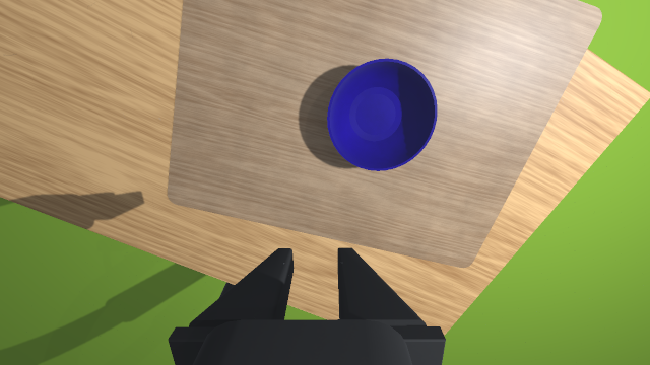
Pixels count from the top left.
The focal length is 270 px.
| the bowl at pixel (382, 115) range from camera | 364 mm. |
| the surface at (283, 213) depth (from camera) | 414 mm. |
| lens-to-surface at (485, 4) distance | 327 mm. |
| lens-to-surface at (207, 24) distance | 327 mm. |
